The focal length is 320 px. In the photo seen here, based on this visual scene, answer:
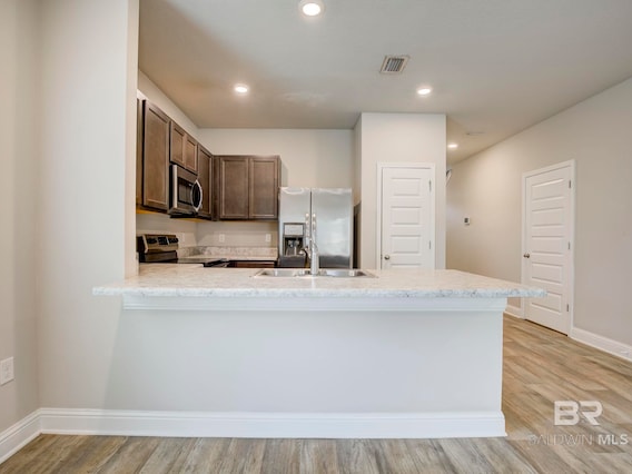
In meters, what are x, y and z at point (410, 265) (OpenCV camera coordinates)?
(1.12, 0.34, 3.82)

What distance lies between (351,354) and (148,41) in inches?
106

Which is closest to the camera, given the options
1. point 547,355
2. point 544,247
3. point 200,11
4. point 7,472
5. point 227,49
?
point 7,472

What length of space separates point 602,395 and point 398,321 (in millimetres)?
1813

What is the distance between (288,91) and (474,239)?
425 cm

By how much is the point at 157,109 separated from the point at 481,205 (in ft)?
16.9

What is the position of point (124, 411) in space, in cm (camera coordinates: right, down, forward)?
(-110, 100, 180)

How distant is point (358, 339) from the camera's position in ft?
5.97

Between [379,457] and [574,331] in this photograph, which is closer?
[379,457]

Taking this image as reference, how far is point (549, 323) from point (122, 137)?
16.0 feet

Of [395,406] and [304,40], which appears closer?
[395,406]

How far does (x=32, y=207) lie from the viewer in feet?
5.73

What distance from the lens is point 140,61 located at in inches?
106

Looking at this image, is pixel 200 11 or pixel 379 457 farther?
pixel 200 11

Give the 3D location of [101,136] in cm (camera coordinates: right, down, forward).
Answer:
(-123, -57, 179)

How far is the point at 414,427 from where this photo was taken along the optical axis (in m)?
1.81

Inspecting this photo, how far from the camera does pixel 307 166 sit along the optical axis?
177 inches

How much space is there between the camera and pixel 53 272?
178 cm

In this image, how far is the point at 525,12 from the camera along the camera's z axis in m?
2.12

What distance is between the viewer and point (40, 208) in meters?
1.78

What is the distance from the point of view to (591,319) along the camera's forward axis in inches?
135

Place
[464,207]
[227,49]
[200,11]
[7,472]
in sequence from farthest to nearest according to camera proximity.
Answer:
1. [464,207]
2. [227,49]
3. [200,11]
4. [7,472]

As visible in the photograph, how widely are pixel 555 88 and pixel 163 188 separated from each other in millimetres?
3849
